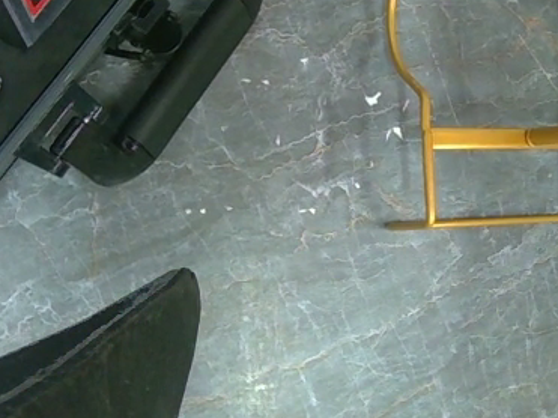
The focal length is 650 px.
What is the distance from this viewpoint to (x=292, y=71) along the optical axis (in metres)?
0.367

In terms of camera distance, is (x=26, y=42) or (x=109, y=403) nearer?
(x=109, y=403)

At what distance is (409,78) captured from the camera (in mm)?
386

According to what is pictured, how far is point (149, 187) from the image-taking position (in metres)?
0.344

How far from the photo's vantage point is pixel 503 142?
0.355 meters

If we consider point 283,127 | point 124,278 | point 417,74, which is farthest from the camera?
point 417,74

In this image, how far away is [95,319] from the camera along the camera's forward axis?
12.1 centimetres

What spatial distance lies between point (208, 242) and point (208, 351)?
57mm

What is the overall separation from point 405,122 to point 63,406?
323 mm

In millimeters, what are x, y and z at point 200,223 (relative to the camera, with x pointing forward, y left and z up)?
(352, 39, -7)

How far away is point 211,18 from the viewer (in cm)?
32.7

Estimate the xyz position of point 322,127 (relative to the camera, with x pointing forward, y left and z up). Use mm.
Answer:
(373, -26, 47)

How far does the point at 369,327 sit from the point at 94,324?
0.929ft

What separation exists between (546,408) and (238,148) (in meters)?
0.276

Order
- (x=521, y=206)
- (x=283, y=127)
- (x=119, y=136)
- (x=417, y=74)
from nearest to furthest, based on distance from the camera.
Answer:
(x=119, y=136) → (x=283, y=127) → (x=417, y=74) → (x=521, y=206)

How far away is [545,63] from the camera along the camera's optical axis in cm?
42.3

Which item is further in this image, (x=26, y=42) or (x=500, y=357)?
(x=500, y=357)

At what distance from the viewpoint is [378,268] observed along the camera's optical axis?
1.263 ft

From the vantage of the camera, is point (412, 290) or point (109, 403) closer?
point (109, 403)

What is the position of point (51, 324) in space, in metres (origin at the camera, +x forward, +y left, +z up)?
(0.331, 0.105, -0.054)

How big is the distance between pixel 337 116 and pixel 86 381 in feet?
0.957

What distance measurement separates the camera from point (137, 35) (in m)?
0.290

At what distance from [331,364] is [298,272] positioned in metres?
0.058
